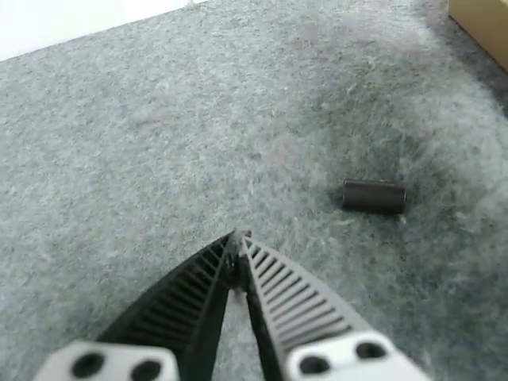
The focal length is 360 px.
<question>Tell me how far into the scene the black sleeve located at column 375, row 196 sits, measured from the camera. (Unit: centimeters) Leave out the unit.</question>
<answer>20.5</answer>
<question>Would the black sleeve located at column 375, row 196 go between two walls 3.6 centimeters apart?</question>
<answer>yes</answer>
